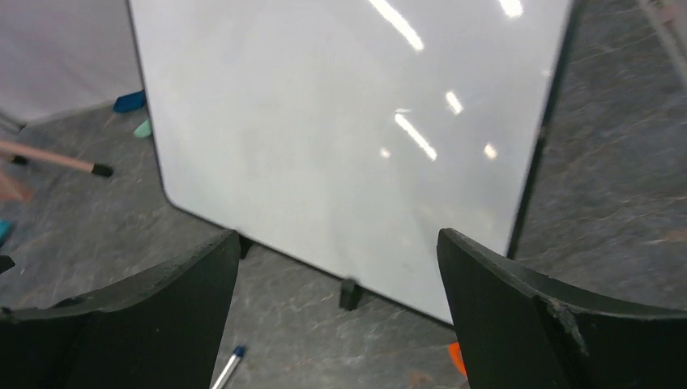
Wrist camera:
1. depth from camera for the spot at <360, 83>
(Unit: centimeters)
About 25 centimeters.
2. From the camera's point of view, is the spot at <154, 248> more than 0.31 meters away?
Yes.
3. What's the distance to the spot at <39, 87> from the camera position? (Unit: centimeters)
About 68 centimeters.
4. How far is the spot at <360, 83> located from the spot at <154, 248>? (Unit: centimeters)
About 37 centimeters.
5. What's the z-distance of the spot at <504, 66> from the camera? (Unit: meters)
About 0.20 meters.
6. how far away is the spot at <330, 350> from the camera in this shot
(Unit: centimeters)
About 33 centimeters.
